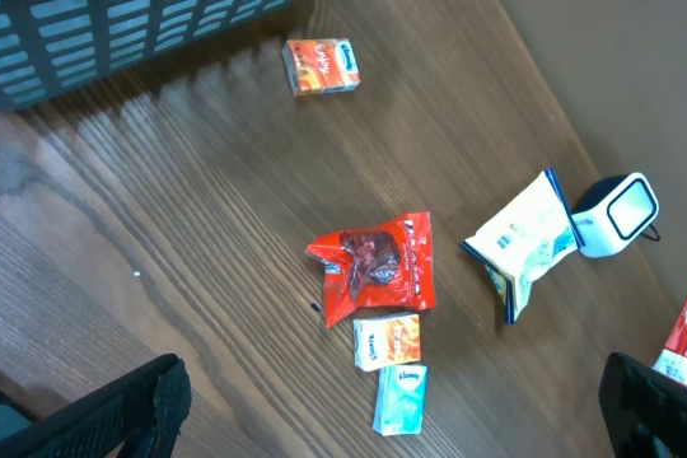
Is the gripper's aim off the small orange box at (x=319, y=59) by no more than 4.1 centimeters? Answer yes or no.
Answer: no
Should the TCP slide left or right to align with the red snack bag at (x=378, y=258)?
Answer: left
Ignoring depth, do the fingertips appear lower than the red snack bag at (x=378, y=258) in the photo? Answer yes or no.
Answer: yes
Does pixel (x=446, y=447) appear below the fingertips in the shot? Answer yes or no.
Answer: yes
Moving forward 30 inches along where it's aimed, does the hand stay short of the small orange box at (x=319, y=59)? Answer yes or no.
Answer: no
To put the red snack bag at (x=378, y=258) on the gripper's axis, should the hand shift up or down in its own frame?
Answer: down
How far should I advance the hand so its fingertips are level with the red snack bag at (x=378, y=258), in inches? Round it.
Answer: 12 inches
